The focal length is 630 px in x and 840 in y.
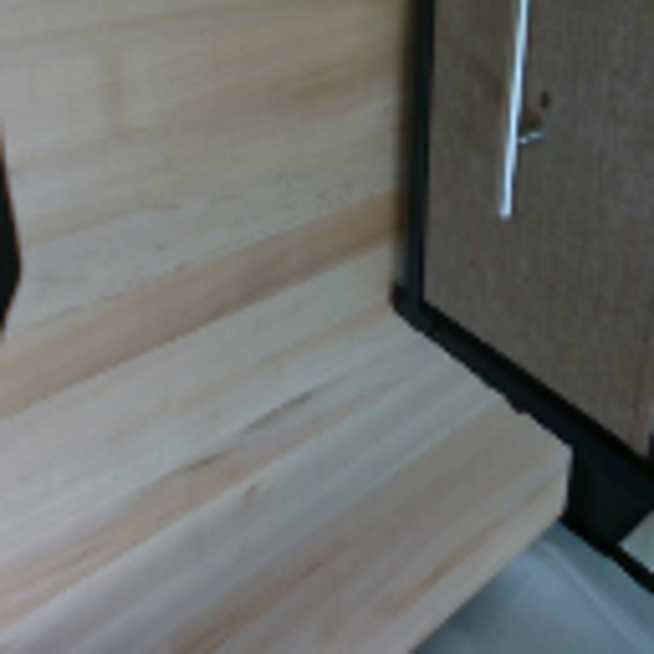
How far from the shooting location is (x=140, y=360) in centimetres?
42.0

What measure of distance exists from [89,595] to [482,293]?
32.1 centimetres

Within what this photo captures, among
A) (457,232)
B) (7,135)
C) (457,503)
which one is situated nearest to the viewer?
(7,135)

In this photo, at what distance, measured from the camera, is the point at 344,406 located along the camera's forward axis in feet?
1.774

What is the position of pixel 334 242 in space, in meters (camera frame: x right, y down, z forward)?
(0.005, -0.048, 0.491)

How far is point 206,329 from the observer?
1.455 feet

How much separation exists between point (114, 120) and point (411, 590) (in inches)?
18.62

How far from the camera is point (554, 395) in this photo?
43.0 centimetres

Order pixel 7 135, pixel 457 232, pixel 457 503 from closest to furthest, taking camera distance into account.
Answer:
pixel 7 135 < pixel 457 232 < pixel 457 503

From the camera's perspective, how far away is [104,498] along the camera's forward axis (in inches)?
16.89

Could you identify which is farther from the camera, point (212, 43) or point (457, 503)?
point (457, 503)

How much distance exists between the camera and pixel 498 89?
425 mm

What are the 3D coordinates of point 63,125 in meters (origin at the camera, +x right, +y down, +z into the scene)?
(-0.149, -0.085, 0.359)

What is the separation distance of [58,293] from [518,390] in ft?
1.010

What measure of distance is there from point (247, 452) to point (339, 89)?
0.217 m

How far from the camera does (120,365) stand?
1.354 feet

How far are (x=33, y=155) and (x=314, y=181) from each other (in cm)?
19.0

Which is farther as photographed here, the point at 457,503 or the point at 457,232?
the point at 457,503

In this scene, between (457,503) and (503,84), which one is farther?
(457,503)

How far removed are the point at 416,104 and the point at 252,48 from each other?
136mm

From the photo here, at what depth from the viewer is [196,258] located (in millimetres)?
426

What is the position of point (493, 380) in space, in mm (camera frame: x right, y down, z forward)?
(122, 31, 468)

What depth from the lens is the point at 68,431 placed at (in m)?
0.403
